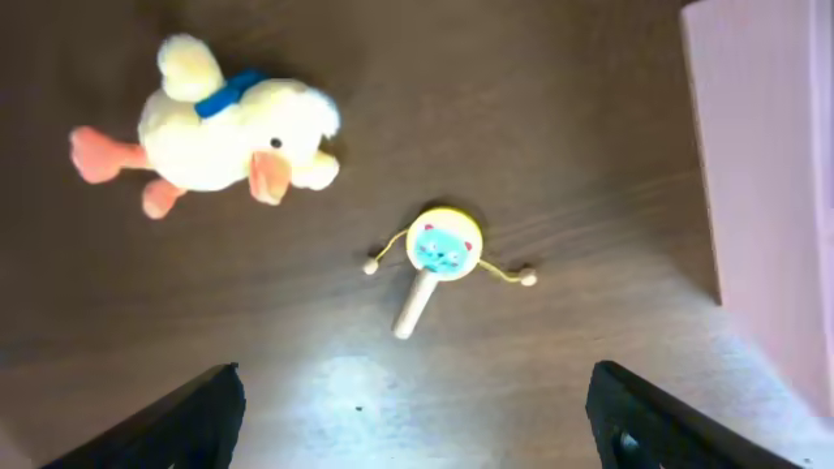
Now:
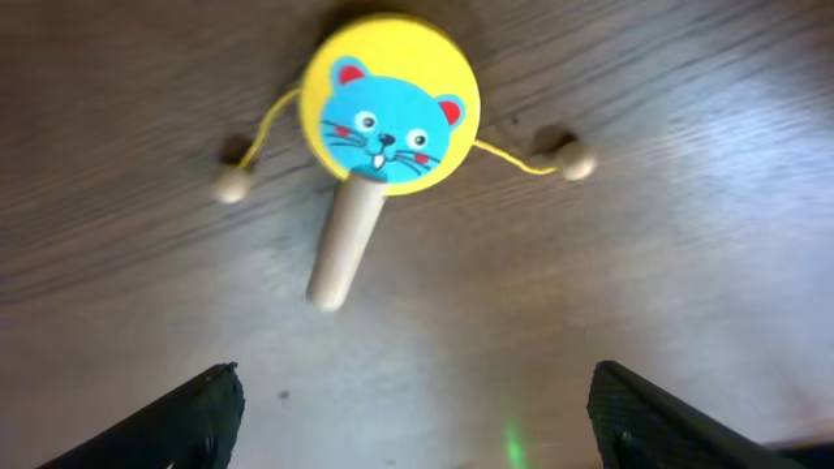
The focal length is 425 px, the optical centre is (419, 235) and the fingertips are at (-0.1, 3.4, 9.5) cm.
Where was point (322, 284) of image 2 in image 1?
[399, 323]
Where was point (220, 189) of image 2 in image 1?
[365, 267]
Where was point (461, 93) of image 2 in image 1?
[474, 239]
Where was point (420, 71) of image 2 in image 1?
[457, 229]
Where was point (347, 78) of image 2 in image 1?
[427, 228]
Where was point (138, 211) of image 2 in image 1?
[323, 273]
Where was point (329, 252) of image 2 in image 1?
[406, 305]
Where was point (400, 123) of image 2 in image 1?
[447, 248]
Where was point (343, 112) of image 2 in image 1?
[424, 241]
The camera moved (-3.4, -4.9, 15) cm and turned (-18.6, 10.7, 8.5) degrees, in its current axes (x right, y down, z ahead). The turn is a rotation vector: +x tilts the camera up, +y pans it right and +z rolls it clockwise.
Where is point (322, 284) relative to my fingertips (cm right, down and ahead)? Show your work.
Same point in image 1: (399, 323)
Lens distortion: small
With the camera's turn undone = (399, 323) rotated by (18.6, -10.7, -8.5) degrees = (321, 192)
Parallax in y = 192 - 284 = -92 px
Pixels from centre = 192 - 235 = -43 px
Depth = (focal length × move down - pixels from centre × move ahead) / parallax = (425 × (-4.9) - (-43) × 15) / (-92) = (-2082.5 - (-645)) / (-92) = -1437.5 / (-92) = 15.6 cm
Right of the camera = (x - centre x) × depth / focal length = (322 - 419) × 15.6 / 425 = -3.6 cm
Down from the camera = (y - centre y) × depth / focal length = (284 - 235) × 15.6 / 425 = 1.8 cm
From the fingertips = (right, down, depth) - fingertips = (-3.6, 1.8, 15.6) - (-0.1, 3.4, 9.5) = (-3.5, -1.6, 6.1) cm
Would the fingertips close on that exact spot? no
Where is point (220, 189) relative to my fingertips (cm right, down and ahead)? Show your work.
Same point in image 1: (365, 267)
Lens distortion: small
With the camera's turn undone = (365, 267) rotated by (18.6, -10.7, -8.5) degrees = (273, 140)
Parallax in x = 273 - 220 = 53 px
Pixels from centre = 273 - 419 = -146 px
Depth = (focal length × move right - pixels from centre × move ahead) / parallax = (425 × (-3.4) - (-146) × 15) / 53 = (-1445 - (-2190)) / 53 = 745 / 53 = 14.1 cm
Right of the camera = (x - centre x) × depth / focal length = (220 - 419) × 14.1 / 425 = -6.6 cm
Down from the camera = (y - centre y) × depth / focal length = (189 - 235) × 14.1 / 425 = -1.5 cm
From the fingertips = (right, down, depth) - fingertips = (-6.6, -1.5, 14.1) - (-0.1, 3.4, 9.5) = (-6.5, -4.9, 4.6) cm
Would the fingertips close on that exact spot? no
